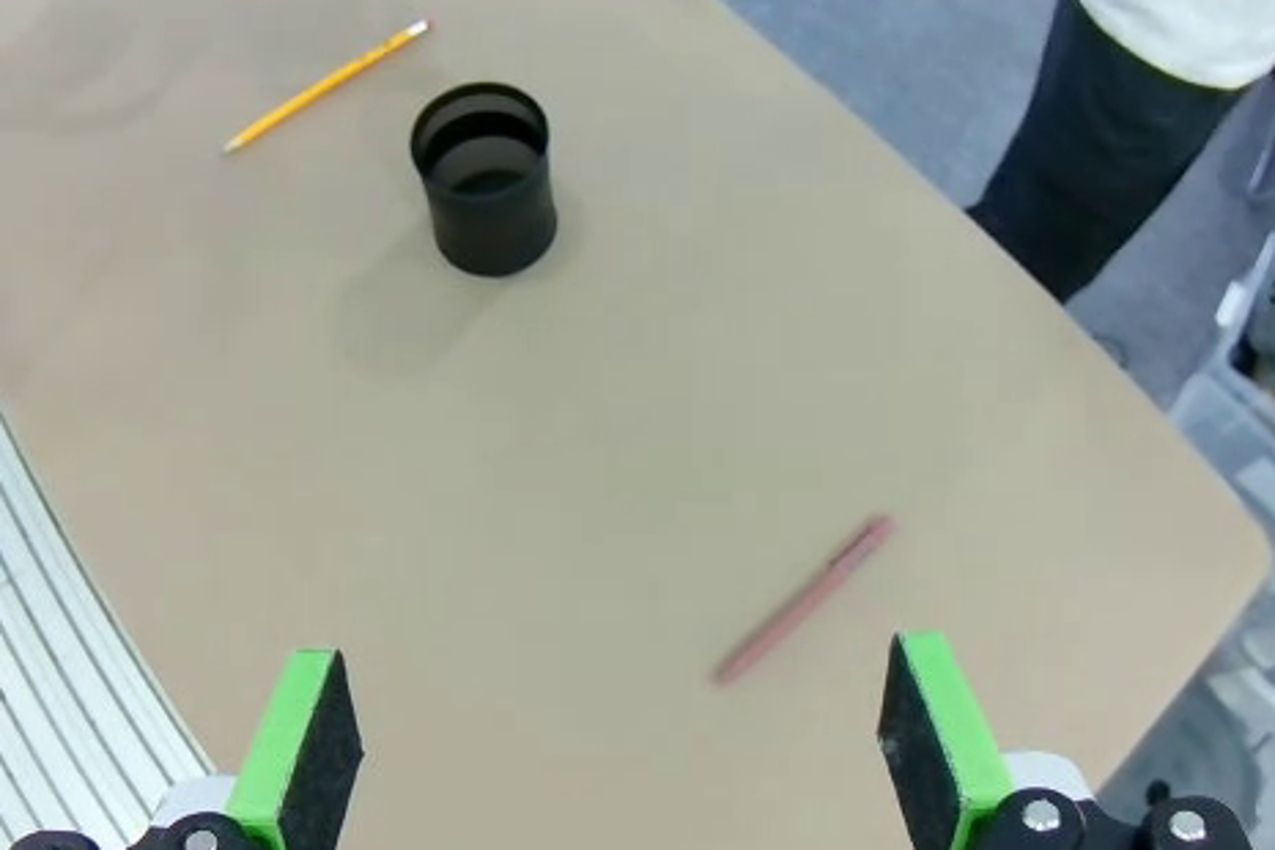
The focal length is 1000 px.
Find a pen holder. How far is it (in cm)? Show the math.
Location: (478, 146)
Edge pixels: (475, 86), (492, 275)
Size in pixels = sqrt((492 - 475)**2 + (275 - 86)**2) = 190 px
Real size ~ 11.9 cm
Distance = focal length * real size / size in pixels = 1000 * 11.9 / 190 = 62.6 cm
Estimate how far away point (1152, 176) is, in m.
0.929
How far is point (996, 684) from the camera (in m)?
0.541
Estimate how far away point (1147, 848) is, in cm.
8.3
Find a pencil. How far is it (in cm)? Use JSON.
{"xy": [881, 525], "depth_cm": 57.4}
